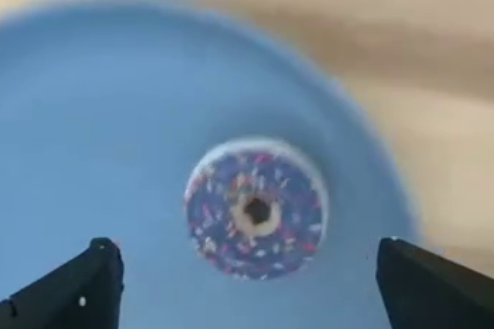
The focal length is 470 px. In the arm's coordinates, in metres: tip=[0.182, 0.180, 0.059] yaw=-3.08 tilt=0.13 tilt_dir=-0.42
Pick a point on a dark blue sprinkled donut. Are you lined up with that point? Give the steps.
Dark blue sprinkled donut: pixel (255, 187)
Where the gripper would land: (256, 185)
Offset right in the image ≈ 0.000 m
Offset up in the image ≈ 0.000 m
Image right, in the arm's axes = (cos(yaw), sin(yaw)) = (cos(-3.08), sin(-3.08)) = (-0.998, -0.062)
Image up, in the arm's axes = (-sin(yaw), cos(yaw)) = (0.062, -0.998)
Move = offset right · image right + offset up · image up = 0.000 · (-0.998, -0.062) + 0.000 · (0.062, -0.998) = (0.000, 0.000) m
Target = tip + move = (0.182, 0.180) + (0.000, 0.000) = (0.182, 0.180) m
Length of the move = √(0.000² + 0.000²) = 0.000 m
Lined up (within 0.02 m)? 0.000 < 0.02, so yes
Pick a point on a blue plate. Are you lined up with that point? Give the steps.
Blue plate: pixel (52, 128)
Where the gripper would land: (256, 185)
Offset right in the image ≈ -0.073 m
Offset up in the image ≈ 0.017 m
Image right, in the arm's axes = (cos(yaw), sin(yaw)) = (cos(-3.08), sin(-3.08)) = (-0.998, -0.062)
Image up, in the arm's axes = (-sin(yaw), cos(yaw)) = (0.062, -0.998)
Move = offset right · image right + offset up · image up = -0.073 · (-0.998, -0.062) + 0.017 · (0.062, -0.998) = (0.074, -0.012) m
Target = tip + move = (0.182, 0.180) + (0.074, -0.012) = (0.256, 0.168) m
Length of the move = √(0.074² + (-0.012)²) = 0.075 m
Lined up (within 0.02 m)? 0.075 ≥ 0.02, so no
